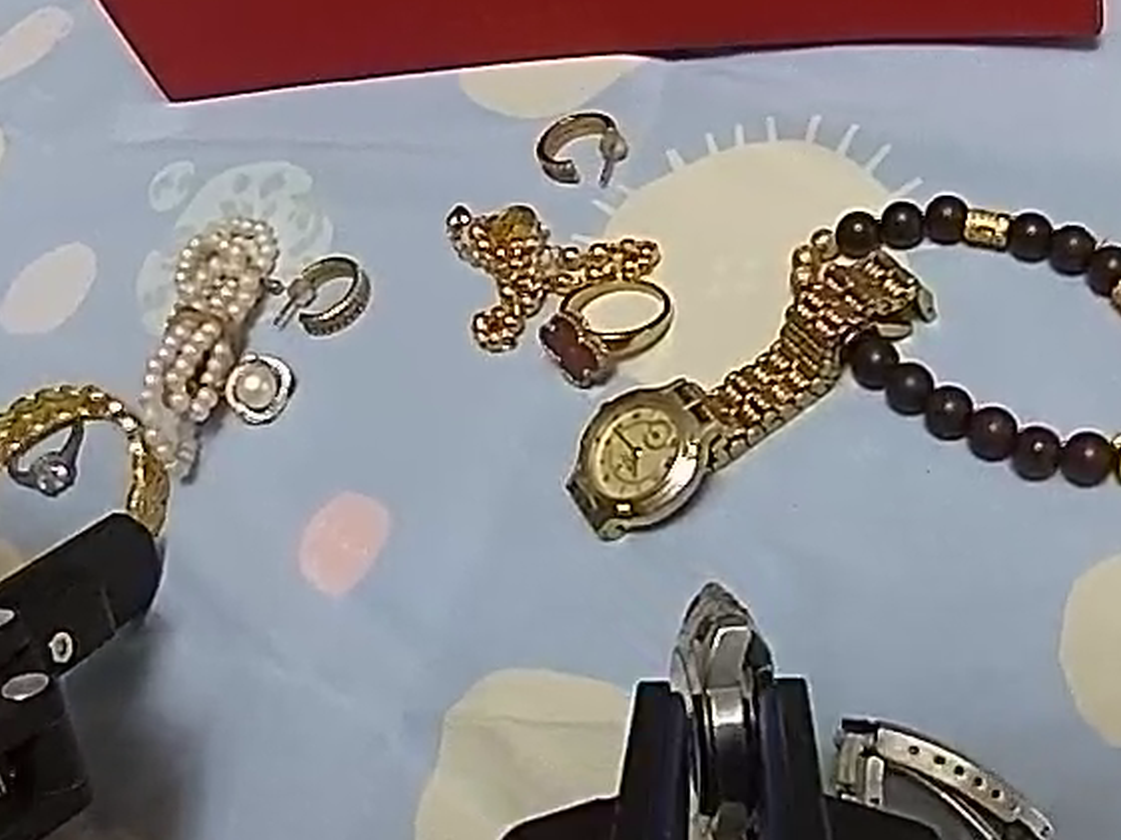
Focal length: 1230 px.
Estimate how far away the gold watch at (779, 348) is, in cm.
21.5
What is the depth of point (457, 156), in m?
0.258
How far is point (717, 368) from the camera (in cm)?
21.2
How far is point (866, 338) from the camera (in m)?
0.205
